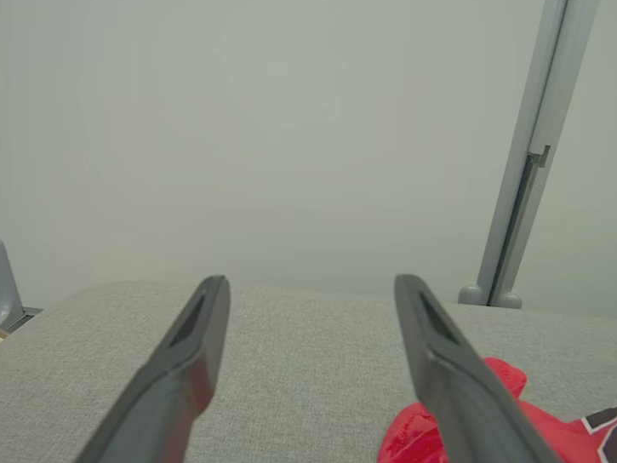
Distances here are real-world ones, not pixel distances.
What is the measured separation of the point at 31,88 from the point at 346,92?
0.546 metres

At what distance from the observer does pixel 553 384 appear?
32.1 cm

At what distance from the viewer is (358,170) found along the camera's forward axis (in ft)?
2.357

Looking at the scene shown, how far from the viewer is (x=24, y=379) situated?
0.324 meters

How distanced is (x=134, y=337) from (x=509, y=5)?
0.663m

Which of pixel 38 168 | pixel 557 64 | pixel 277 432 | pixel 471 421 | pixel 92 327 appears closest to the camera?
pixel 471 421

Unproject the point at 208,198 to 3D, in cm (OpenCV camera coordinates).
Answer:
(-17.9, -5.9, 77.0)

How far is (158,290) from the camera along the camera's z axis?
472 mm

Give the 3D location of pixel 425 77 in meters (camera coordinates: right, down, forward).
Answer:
(0.185, -0.240, 0.656)

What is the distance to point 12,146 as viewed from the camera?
0.782 meters

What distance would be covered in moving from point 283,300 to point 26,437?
0.815 ft

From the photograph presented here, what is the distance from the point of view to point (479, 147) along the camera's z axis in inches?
26.74

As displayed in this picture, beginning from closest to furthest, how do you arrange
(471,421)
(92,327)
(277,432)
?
(471,421)
(277,432)
(92,327)

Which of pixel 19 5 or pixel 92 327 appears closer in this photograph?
pixel 92 327

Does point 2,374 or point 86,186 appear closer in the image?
point 2,374

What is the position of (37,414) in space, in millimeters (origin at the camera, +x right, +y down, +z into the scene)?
(-191, 128, 286)

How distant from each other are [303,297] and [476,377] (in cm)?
38.8

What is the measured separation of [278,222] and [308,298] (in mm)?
334

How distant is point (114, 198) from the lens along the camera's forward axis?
0.794 metres

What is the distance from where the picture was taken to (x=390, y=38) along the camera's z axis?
25.35 inches

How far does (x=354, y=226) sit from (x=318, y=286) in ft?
0.457

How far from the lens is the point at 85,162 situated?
775 mm

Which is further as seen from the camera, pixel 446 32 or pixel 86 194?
pixel 86 194
